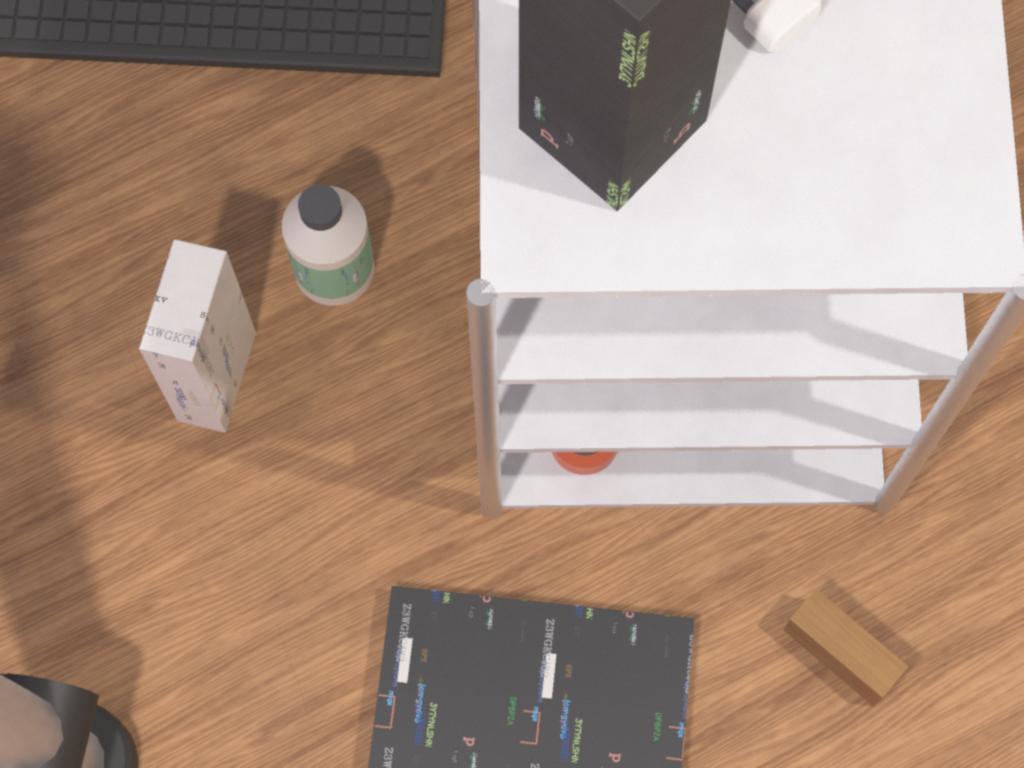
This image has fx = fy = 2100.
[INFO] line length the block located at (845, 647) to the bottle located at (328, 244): 0.46 metres
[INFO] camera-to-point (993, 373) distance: 1.56 metres
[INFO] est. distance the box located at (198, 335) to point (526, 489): 0.28 metres
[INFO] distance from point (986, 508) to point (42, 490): 0.69 metres
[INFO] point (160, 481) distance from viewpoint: 1.53 metres
